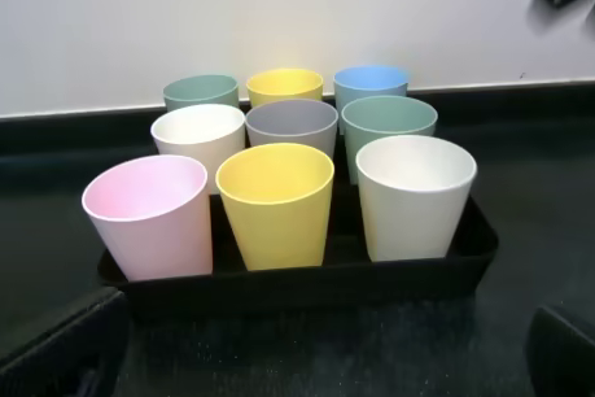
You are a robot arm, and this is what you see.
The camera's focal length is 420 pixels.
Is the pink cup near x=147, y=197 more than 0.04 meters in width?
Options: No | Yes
Yes

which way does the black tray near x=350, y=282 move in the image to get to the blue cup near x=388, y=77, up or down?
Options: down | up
up

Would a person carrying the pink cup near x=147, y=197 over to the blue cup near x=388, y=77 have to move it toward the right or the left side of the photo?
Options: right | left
right

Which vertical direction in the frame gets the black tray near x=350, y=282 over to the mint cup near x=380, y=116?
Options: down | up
up

